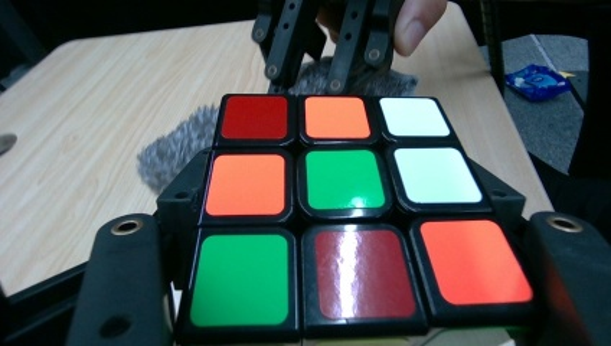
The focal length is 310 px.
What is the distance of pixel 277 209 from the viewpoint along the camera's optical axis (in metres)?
0.073

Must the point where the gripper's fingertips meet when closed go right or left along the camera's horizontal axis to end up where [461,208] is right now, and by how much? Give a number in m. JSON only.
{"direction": "right", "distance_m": 0.027}

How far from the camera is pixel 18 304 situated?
0.198 ft

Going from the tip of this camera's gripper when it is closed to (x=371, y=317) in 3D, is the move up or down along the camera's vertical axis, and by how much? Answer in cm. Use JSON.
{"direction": "down", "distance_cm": 2.5}

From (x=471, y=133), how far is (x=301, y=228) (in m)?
0.223

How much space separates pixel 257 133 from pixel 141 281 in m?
0.048

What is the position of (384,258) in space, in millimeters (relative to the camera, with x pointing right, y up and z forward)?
(16, -18, 66)

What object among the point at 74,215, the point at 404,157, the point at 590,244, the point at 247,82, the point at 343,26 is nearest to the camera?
the point at 590,244

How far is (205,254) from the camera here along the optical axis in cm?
6.6

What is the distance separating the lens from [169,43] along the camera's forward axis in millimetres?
445

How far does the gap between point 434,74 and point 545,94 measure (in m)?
1.198

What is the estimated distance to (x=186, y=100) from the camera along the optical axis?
343 mm

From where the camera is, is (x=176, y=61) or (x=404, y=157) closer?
(x=404, y=157)

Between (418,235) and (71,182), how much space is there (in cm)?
32.2

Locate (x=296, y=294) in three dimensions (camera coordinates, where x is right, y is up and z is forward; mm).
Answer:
(-2, -24, 61)

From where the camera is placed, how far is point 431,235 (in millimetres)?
68

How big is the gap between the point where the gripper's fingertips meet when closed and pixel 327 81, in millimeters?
63

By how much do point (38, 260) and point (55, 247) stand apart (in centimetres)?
1.3

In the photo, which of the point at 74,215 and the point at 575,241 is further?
the point at 74,215

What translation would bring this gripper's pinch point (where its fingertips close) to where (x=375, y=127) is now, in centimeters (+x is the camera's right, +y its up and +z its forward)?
(1.0, 1.5, -2.1)

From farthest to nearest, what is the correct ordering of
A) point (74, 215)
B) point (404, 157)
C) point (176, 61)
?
point (176, 61) > point (74, 215) > point (404, 157)

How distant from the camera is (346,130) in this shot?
8.9 centimetres

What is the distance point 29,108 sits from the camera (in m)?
0.388

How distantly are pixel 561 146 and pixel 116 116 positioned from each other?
4.248 ft

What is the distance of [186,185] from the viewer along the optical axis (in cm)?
8.1

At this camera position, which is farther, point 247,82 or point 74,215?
point 247,82

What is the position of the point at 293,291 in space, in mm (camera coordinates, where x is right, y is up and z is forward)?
(-2, -23, 61)
